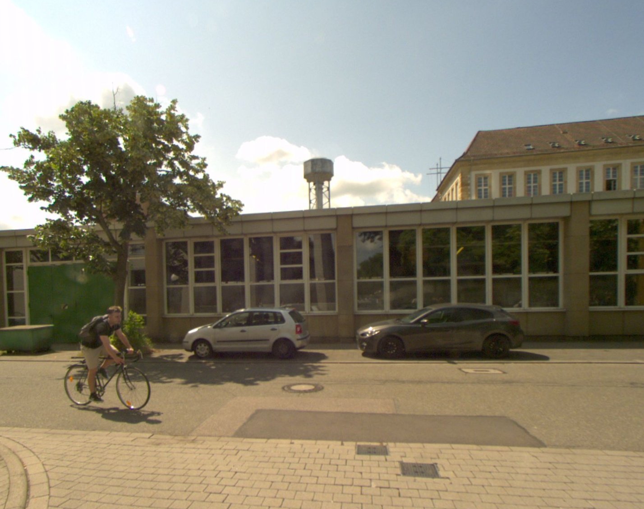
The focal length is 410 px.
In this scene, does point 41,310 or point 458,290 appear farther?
point 41,310

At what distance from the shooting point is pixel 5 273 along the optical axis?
1708 cm

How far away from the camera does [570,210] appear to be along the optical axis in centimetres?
1462

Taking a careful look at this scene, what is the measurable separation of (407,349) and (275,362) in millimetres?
3744

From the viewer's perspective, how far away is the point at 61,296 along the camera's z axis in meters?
16.7

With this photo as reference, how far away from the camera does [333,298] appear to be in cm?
1557

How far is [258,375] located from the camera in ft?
32.0

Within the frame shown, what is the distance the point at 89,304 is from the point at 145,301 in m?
2.94

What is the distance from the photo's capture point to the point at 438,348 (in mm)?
10986

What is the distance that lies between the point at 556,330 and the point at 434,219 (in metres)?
5.59

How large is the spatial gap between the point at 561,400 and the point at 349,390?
3.81m

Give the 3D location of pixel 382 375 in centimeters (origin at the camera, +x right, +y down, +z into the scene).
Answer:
(153, 310, 1038)

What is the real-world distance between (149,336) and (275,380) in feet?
27.1

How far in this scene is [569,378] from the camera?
9922 mm

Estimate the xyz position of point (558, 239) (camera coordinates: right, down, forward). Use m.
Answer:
(8.31, -0.39, 15.73)

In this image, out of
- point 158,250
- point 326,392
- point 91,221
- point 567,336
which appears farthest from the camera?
point 158,250

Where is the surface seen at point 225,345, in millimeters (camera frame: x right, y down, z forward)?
(-2836, 2630, 11471)

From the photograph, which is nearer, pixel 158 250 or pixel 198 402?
pixel 198 402

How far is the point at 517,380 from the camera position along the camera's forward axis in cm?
963

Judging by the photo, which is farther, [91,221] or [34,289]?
[34,289]

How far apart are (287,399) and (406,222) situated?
30.1 feet

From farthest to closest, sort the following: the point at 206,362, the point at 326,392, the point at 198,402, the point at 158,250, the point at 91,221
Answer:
the point at 158,250 → the point at 91,221 → the point at 206,362 → the point at 326,392 → the point at 198,402

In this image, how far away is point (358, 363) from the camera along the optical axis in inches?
467
